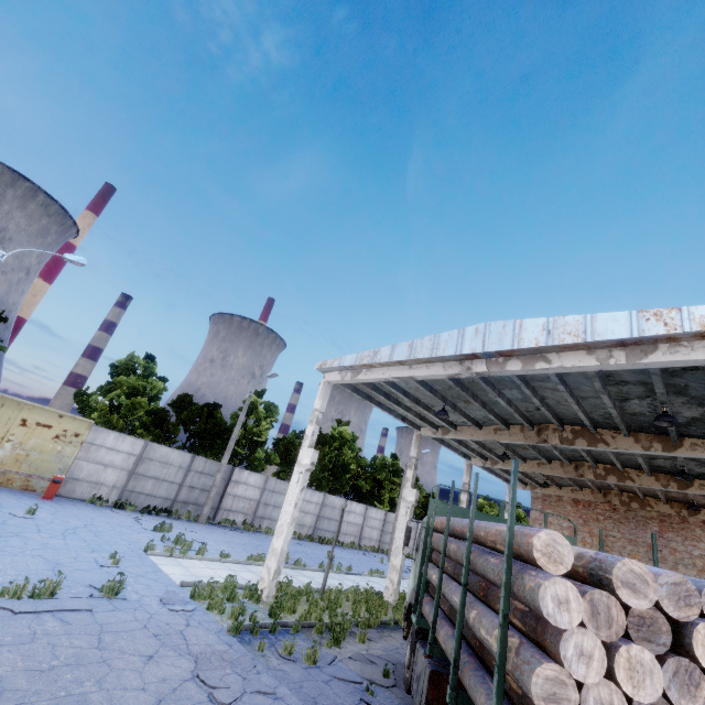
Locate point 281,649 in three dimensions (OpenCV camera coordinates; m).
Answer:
(-1.60, 6.67, 7.91)

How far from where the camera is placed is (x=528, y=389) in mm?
11602

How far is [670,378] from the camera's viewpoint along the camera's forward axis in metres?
8.87

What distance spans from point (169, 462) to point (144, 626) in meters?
15.9

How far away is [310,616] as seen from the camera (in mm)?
10445

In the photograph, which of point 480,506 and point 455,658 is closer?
point 455,658

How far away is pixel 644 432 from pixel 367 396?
10321 mm

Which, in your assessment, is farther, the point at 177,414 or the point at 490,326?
the point at 177,414

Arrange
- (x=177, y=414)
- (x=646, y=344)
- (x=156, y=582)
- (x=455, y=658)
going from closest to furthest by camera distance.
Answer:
(x=455, y=658) → (x=646, y=344) → (x=156, y=582) → (x=177, y=414)

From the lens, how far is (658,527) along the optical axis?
2100 cm

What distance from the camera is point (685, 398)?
9516 millimetres

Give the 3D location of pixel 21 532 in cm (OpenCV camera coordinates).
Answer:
(-1047, 570, 1115)

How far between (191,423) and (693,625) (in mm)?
26096

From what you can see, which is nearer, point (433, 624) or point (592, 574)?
point (592, 574)

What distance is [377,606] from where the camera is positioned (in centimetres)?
1358

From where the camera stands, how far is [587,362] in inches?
320

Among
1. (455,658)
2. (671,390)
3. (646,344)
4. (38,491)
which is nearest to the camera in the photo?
(455,658)

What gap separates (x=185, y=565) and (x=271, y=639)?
18.5 feet

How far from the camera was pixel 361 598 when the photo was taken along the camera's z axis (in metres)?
13.3

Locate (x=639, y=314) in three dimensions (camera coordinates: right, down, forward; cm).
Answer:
(611, -81, 750)

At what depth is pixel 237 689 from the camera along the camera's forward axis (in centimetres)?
624

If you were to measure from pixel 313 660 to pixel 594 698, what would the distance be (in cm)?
734

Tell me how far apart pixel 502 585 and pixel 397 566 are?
49.0 feet
